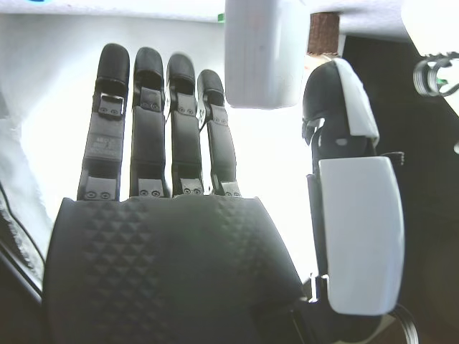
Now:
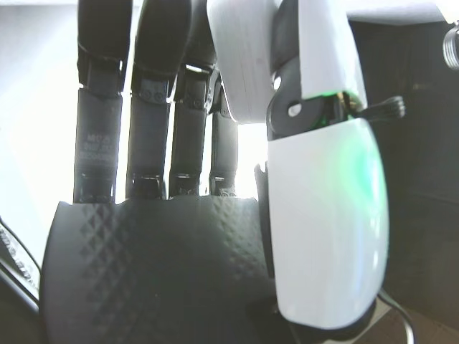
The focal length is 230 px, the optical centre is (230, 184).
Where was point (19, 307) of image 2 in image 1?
[20, 295]
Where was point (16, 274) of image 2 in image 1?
[20, 262]
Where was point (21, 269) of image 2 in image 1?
[26, 259]
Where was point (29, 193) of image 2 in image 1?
[39, 188]
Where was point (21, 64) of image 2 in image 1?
[42, 66]
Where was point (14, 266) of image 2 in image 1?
[19, 255]
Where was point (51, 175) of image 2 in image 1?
[61, 172]
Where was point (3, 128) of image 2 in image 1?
[21, 125]
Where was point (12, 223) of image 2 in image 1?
[21, 214]
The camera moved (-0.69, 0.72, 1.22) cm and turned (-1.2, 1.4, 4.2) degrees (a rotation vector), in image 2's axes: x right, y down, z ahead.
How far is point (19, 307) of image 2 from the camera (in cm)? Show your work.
Match in image 1: (20, 295)
Lens distortion: too large to triangulate
Depth by eye ≈ 36.1 cm
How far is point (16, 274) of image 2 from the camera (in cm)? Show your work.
Match in image 1: (20, 262)
Lens distortion: too large to triangulate
Depth by eye ≈ 36.1 cm
